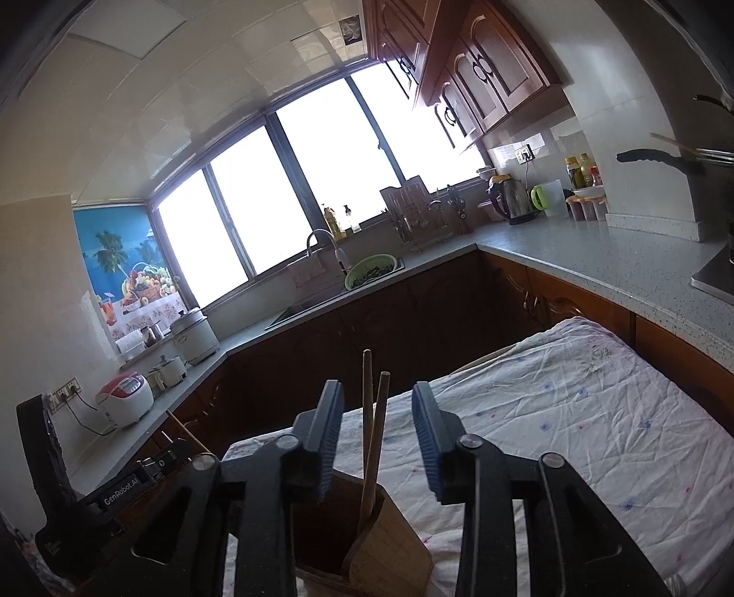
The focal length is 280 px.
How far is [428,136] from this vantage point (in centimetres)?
169.7

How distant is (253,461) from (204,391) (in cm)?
139.8

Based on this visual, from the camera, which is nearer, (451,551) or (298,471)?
(298,471)

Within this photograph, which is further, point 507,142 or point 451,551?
point 507,142

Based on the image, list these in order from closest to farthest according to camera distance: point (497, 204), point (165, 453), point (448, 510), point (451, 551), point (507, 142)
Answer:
point (165, 453) → point (451, 551) → point (448, 510) → point (497, 204) → point (507, 142)

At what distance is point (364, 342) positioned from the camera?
4.520 ft

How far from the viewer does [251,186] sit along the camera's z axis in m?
1.882

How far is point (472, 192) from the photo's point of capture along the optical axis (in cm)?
156.6

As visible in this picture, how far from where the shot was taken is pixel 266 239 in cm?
200.8

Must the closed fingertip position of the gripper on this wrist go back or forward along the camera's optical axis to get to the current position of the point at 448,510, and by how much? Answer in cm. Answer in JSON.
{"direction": "forward", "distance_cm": 11.4}

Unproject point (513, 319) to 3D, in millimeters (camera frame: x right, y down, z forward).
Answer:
(577, 16, 1066)

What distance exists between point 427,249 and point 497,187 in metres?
0.522

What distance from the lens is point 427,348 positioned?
4.485 ft

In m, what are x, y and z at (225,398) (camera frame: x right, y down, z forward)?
(-0.772, 0.436, 1.293)

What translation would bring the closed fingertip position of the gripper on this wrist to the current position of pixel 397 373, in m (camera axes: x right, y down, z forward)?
(0.122, 0.258, 1.294)

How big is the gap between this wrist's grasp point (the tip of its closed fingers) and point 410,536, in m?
0.140

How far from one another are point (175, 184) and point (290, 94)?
123.7 cm

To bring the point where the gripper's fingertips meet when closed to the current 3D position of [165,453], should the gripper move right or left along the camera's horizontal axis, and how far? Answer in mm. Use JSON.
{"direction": "left", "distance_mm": 162}

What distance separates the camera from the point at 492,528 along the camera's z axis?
0.149 ft

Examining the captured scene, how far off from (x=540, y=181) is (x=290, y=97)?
183.4cm

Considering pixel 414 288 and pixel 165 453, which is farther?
pixel 414 288

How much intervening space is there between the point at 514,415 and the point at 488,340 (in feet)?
3.502

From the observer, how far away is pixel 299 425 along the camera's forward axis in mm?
91

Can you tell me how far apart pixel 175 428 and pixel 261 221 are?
5.237 feet

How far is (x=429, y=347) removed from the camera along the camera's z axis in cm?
136.4

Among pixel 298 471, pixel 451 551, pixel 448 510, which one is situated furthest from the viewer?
pixel 448 510

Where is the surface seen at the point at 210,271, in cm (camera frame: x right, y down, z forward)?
(-137.2, -37.4, 209.4)
